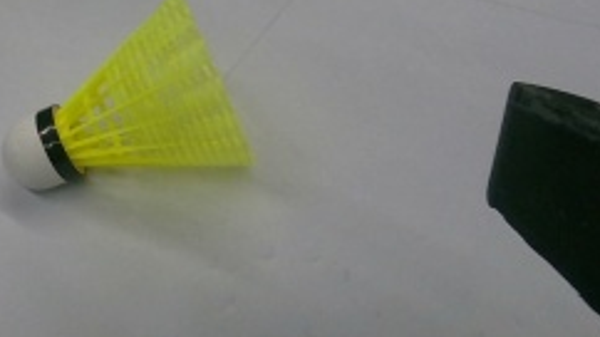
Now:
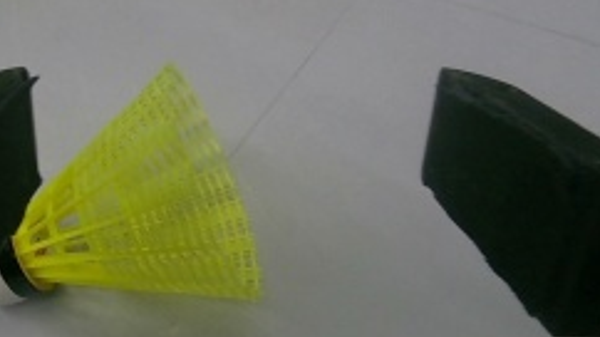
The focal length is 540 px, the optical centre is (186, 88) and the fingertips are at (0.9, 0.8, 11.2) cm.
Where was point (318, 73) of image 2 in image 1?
[288, 26]
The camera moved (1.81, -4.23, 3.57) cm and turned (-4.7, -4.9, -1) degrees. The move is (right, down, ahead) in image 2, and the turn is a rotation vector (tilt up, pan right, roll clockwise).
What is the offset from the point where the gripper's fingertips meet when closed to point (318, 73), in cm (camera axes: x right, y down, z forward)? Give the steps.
Match in image 1: (288, 26)
Lens distortion: small
Without the rotation = (288, 26) rotated by (4.7, 4.9, 1) degrees = (340, -19)
Disparity in y = -19 − 73 = -92 px
Pixels from centre = -19 − 88 = -107 px
Depth = (focal length × move down − pixels from centre × move ahead) / disparity = (540 × (-4.23) − (-107) × 3.57) / (-92) = (-2284.2 − (-381.99)) / (-92) = -1902.21 / (-92) = 20.7 cm
Right of the camera = (x − centre x) × depth / focal length = (318 − 186) × 20.7 / 540 = 5.1 cm
Down from the camera = (y − centre y) × depth / focal length = (73 − 88) × 20.7 / 540 = -0.6 cm
From the fingertips = (right, down, depth) − fingertips = (5.1, -0.6, 20.7) − (0.9, 0.8, 11.2) = (4.2, -1.4, 9.5) cm
Between the fingers? no
